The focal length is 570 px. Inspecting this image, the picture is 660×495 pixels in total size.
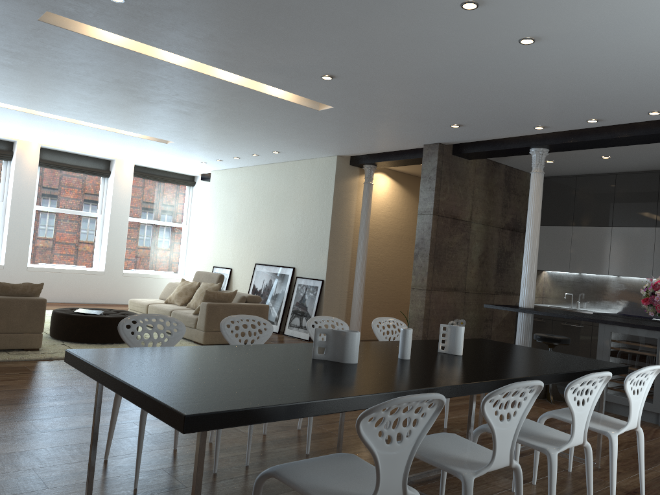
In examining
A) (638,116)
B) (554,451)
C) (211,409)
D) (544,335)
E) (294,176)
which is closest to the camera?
(211,409)

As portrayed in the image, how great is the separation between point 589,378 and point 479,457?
69cm

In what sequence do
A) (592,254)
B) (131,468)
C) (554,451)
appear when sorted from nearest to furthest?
(554,451)
(131,468)
(592,254)

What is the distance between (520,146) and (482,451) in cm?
521

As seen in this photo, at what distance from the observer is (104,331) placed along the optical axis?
6.97 m

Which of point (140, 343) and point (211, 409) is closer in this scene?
point (211, 409)

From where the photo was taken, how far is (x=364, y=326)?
9.79m

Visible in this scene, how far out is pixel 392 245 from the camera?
10.2 meters

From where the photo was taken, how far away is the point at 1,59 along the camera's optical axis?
19.0ft

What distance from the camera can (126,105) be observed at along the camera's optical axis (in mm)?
7250

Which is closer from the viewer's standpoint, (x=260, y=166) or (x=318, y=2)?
(x=318, y=2)

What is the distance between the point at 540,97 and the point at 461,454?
3.94m

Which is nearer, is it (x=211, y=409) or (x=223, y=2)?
(x=211, y=409)

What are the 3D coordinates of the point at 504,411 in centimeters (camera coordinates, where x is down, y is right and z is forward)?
(70, 74, 244)

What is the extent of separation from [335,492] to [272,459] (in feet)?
5.43

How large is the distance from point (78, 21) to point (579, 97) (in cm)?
442

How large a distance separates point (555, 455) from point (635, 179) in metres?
6.76

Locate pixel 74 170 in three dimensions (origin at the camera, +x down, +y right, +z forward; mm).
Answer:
(-1561, -5152, 11575)

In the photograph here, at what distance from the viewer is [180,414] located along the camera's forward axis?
181 cm

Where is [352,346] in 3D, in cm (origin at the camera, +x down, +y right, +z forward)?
(52, 12, 302)

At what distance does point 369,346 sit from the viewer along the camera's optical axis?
12.3 feet

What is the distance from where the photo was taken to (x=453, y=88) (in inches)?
213

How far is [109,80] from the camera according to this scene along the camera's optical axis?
6196 millimetres
